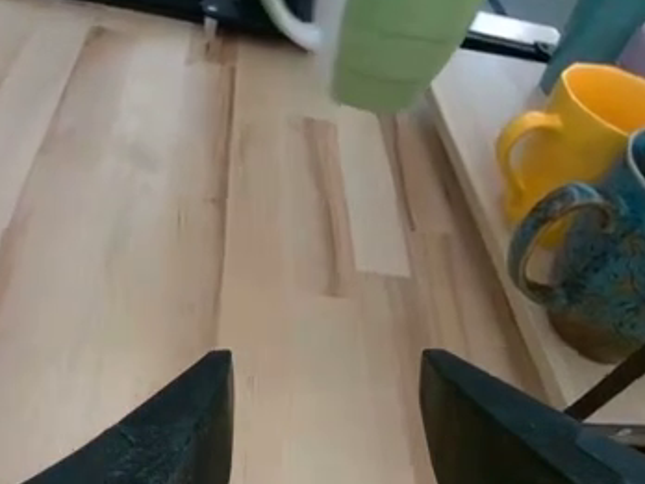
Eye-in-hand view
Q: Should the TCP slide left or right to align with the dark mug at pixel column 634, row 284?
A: right
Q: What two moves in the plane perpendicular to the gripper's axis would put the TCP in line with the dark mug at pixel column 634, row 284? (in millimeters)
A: right by 166 millimeters, down by 55 millimeters
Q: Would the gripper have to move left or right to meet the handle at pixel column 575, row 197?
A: right
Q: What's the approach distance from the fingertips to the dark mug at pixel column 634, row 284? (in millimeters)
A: roughly 177 millimeters
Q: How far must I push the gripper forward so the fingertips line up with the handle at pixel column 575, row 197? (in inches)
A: roughly 7.1 inches
